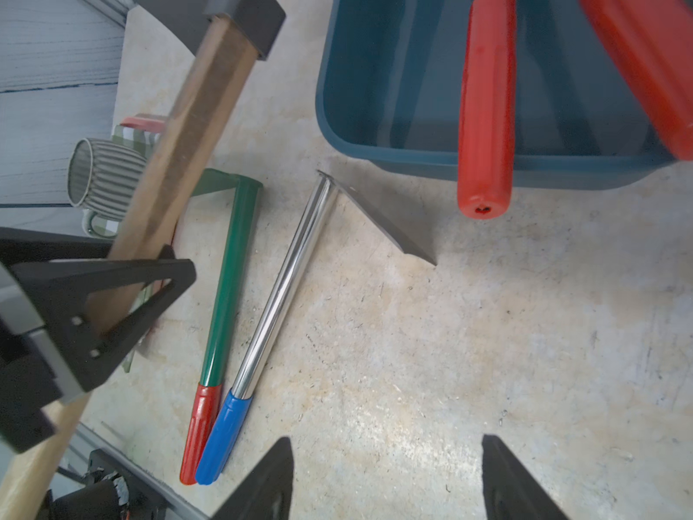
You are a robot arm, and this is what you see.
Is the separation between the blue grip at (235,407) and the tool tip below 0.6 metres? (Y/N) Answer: Y
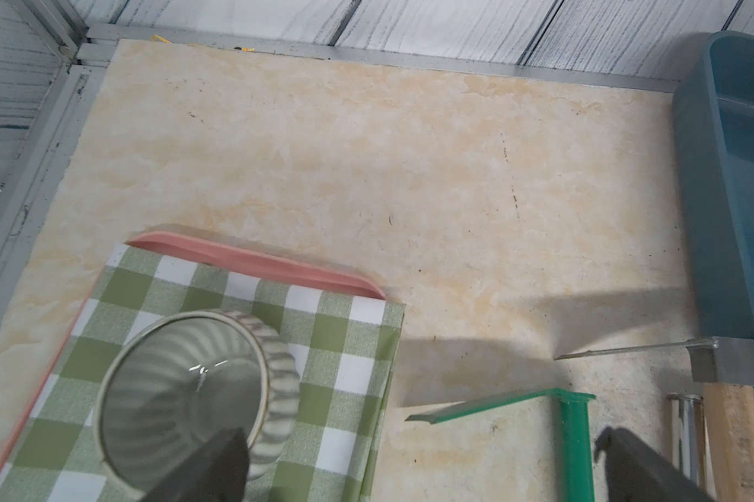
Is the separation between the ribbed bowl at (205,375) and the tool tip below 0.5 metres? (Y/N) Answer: Y
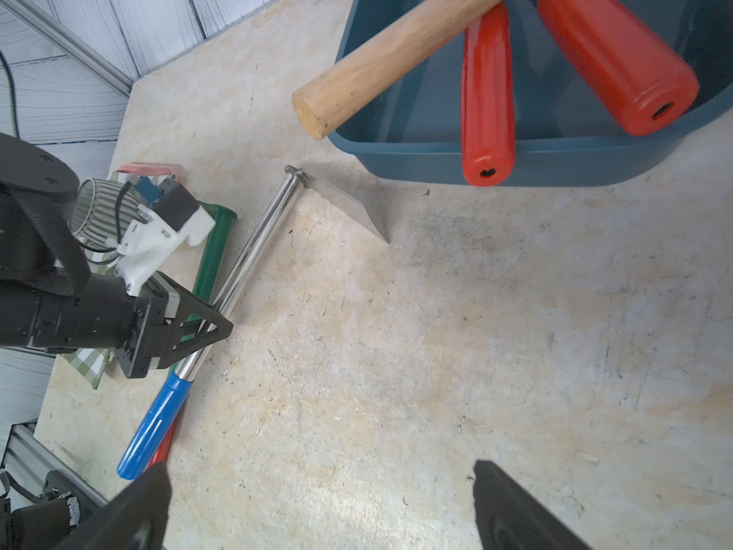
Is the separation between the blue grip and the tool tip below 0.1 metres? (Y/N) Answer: N
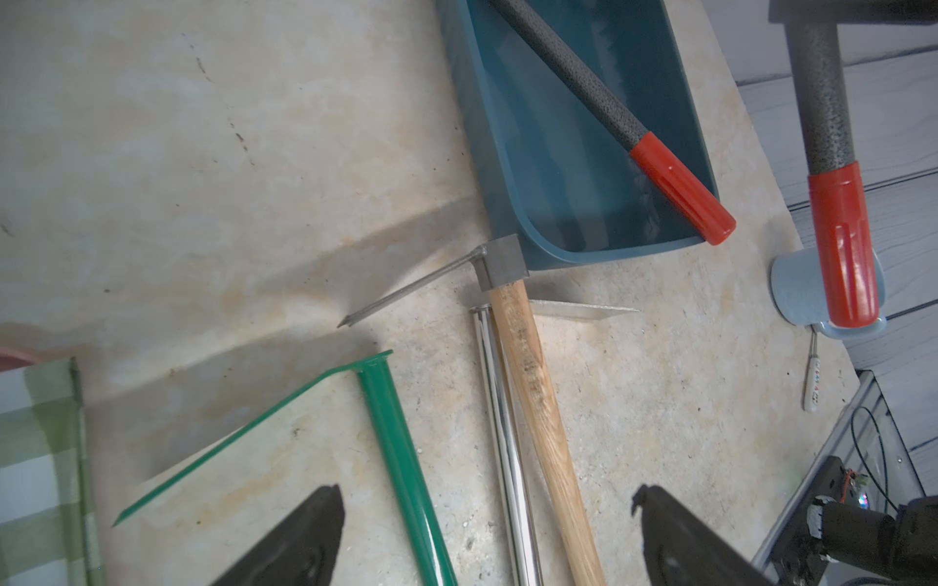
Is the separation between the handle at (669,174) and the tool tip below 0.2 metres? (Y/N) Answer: N
